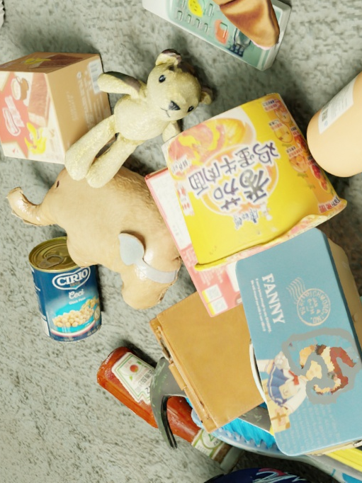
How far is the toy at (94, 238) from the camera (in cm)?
70.2
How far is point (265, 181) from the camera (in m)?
0.489
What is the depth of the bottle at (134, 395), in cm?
80.9
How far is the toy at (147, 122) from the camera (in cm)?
60.6
